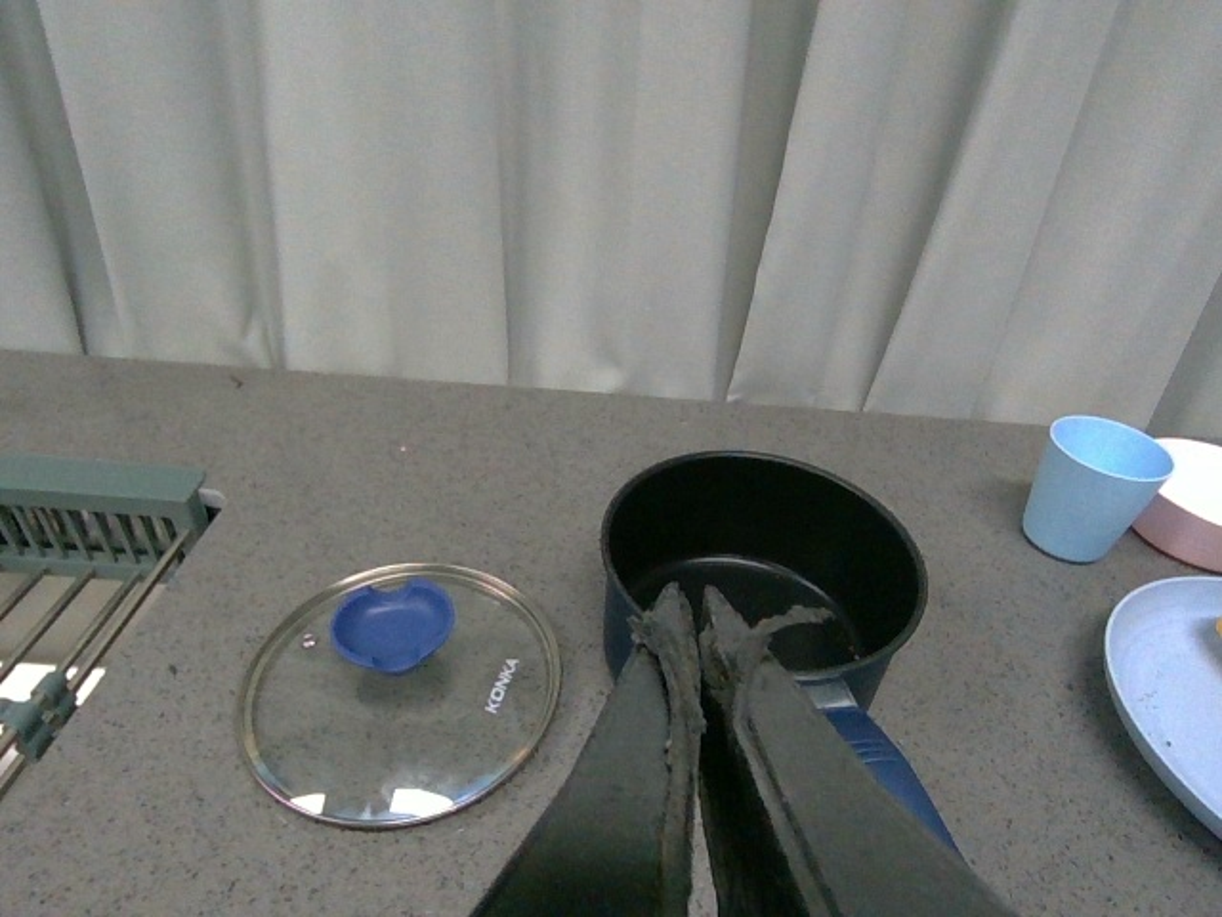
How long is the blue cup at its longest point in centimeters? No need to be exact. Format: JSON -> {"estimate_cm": 10}
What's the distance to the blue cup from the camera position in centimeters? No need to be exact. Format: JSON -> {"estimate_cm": 49}
